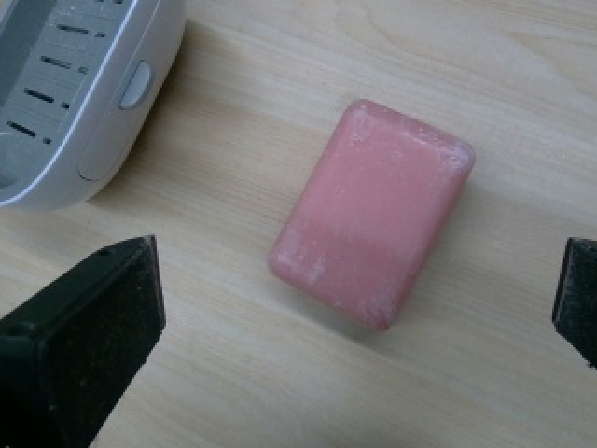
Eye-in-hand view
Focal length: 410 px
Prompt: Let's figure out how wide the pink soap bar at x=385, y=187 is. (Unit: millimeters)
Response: That'd be about 49 mm.

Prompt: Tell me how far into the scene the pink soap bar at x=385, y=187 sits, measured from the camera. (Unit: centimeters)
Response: Roughly 14.5 cm from the viewpoint.

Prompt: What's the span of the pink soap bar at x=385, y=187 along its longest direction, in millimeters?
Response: I'd put the pink soap bar at x=385, y=187 at 73 mm.

